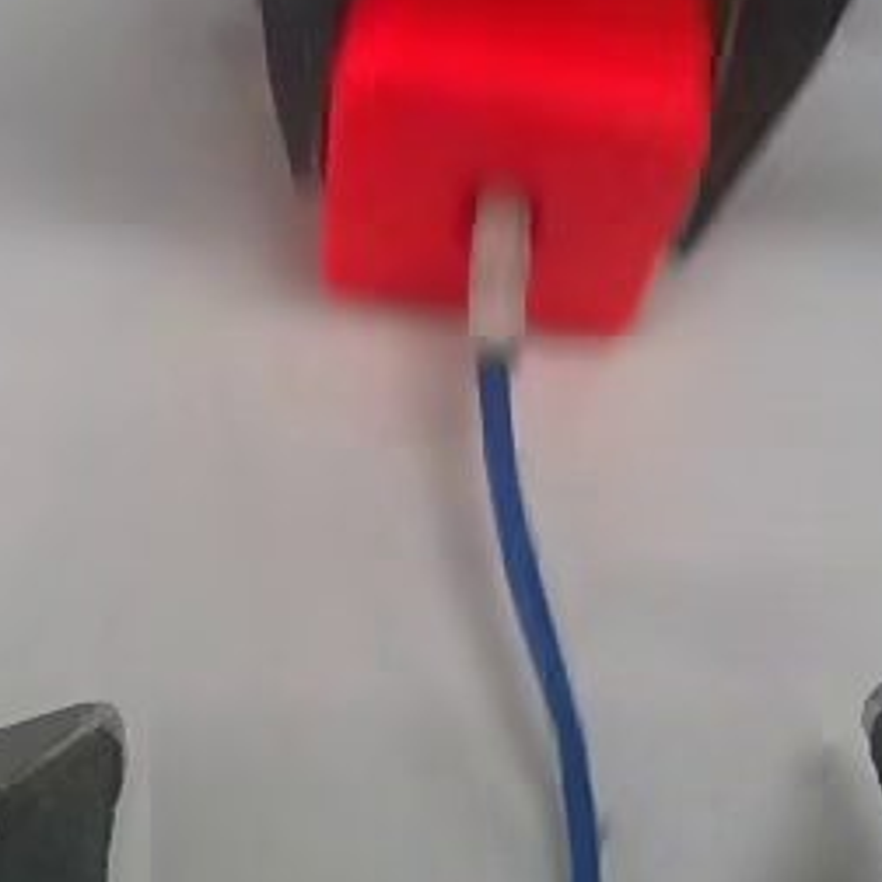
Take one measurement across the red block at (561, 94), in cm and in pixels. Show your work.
True span ~ 2.9 cm
Endpoints: (341, 54), (709, 121)
Span in pixels = sqrt((709 - 341)**2 + (121 - 54)**2) = 374 px
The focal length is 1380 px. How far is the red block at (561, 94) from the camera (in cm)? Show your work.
Distance = focal length * true span / span in pixels = 1380 * 2.9 / 374 = 10.7 cm
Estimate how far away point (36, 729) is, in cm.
9.8
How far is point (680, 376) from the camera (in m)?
0.126
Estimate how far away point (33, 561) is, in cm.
11.3
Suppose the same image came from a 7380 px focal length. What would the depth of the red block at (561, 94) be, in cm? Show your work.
Distance = focal length * true span / span in pixels = 7380 * 2.9 / 374 = 57.2 cm
